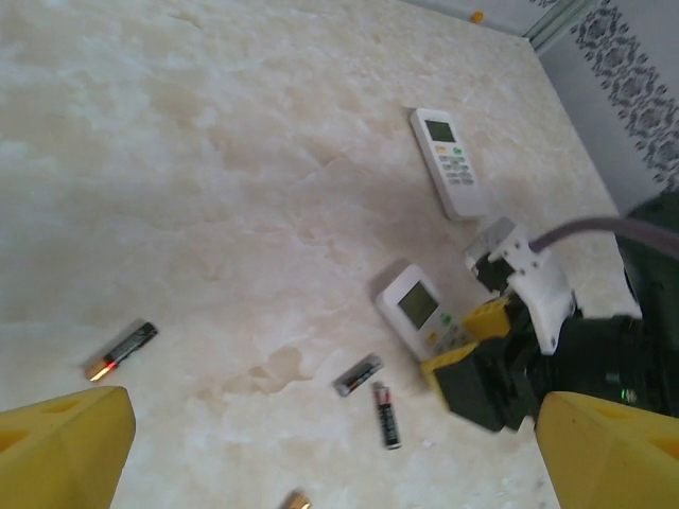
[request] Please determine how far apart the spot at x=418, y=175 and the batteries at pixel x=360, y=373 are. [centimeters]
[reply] approximately 22.4 cm
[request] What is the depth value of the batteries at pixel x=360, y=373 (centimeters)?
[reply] approximately 30.3 cm
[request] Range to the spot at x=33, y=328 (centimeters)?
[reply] approximately 22.6 cm
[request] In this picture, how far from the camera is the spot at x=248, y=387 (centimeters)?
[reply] approximately 26.9 cm
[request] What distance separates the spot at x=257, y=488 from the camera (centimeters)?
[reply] approximately 24.8 cm
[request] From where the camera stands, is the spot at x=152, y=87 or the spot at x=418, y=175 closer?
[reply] the spot at x=152, y=87
